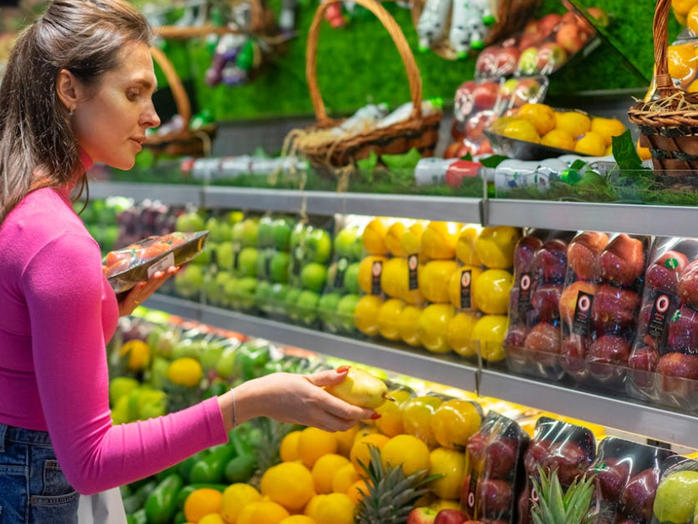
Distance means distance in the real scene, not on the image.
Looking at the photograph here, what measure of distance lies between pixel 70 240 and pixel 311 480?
120 centimetres

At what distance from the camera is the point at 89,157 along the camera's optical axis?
1535 millimetres

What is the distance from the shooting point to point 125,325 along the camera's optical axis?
364 centimetres

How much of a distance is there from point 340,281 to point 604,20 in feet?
3.44

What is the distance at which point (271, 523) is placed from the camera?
224 cm

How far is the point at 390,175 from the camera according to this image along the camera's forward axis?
2448mm

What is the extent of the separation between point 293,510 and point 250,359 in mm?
697

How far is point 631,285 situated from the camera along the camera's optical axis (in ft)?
6.30

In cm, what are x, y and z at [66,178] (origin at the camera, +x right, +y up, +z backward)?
(-47, 14, -149)

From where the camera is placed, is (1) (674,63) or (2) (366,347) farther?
(2) (366,347)

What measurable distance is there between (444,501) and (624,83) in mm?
1280

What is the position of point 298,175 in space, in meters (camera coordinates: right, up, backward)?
(-0.16, 0.27, -2.85)

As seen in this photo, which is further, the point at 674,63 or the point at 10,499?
the point at 674,63

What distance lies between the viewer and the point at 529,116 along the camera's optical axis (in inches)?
91.6

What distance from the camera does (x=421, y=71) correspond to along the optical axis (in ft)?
10.7

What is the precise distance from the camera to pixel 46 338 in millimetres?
1293

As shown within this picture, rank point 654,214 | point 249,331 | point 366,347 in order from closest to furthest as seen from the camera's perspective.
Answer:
point 654,214
point 366,347
point 249,331

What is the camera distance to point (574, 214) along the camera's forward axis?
6.17 ft

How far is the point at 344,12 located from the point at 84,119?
2.16 metres

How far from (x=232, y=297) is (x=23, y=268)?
1732 millimetres

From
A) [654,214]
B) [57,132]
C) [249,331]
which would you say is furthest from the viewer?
[249,331]

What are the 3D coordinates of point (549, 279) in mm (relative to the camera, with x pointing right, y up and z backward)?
(451, -39, -2082)

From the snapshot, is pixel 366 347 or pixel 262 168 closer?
pixel 366 347
